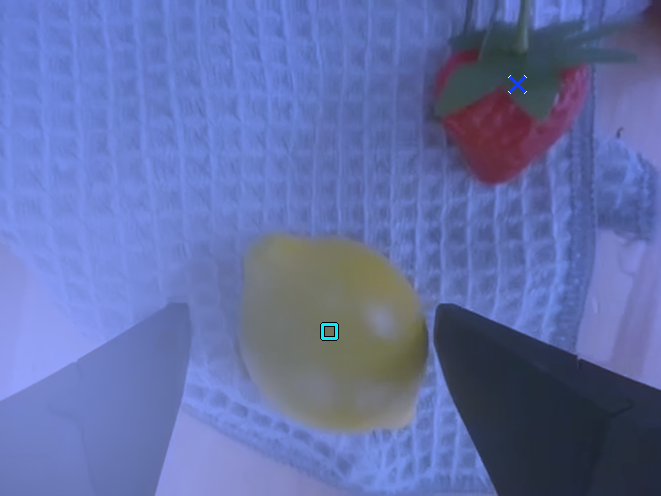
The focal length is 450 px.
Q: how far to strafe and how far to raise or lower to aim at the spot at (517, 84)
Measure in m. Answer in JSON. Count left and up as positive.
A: {"left_m": -0.036, "up_m": 0.055}
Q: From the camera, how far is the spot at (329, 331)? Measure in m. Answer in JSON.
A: {"estimate_m": 0.094}
